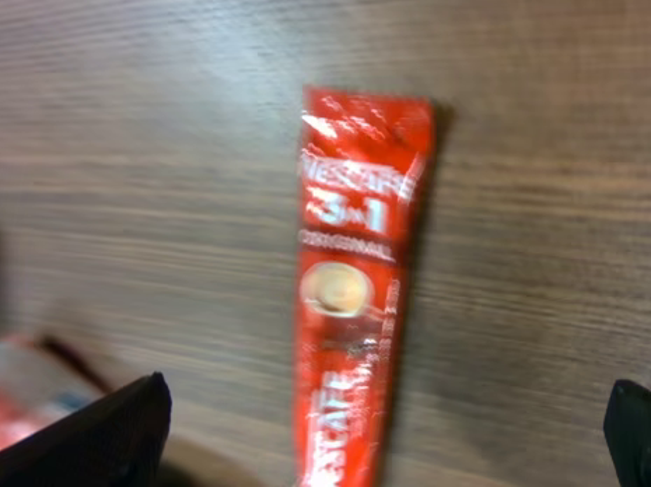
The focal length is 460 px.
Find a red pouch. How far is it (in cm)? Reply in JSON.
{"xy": [368, 132], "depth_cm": 11.5}
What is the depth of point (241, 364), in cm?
15.9
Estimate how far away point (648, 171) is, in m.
0.104
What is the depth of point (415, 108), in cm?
11.3
